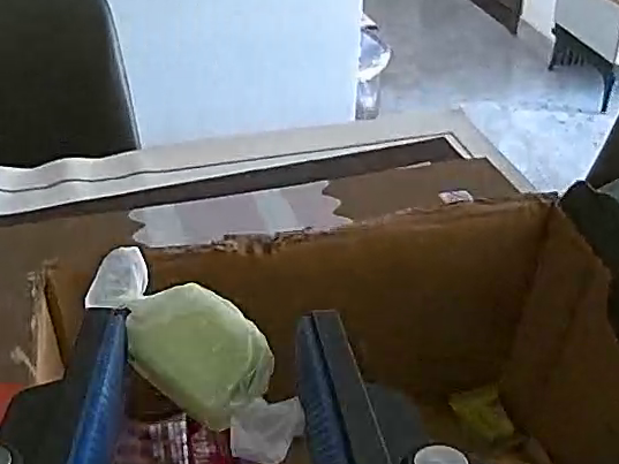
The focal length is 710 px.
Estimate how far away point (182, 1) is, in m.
1.333
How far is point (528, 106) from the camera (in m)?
2.191
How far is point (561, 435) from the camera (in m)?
0.293
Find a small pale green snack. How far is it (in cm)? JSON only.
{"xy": [196, 343], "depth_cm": 11.7}
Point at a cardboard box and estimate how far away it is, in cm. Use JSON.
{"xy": [491, 291], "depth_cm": 30.8}
